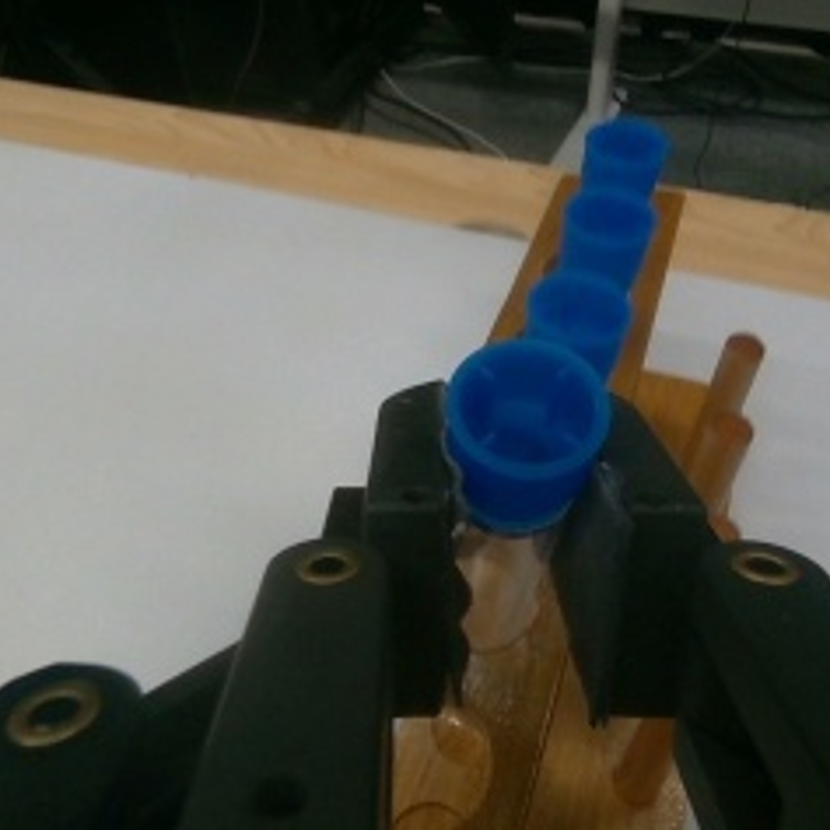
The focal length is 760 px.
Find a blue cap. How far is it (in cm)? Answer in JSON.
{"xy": [527, 393], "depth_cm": 9.0}
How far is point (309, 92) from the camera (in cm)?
159.7
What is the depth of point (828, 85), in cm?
174.0
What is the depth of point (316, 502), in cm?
24.9
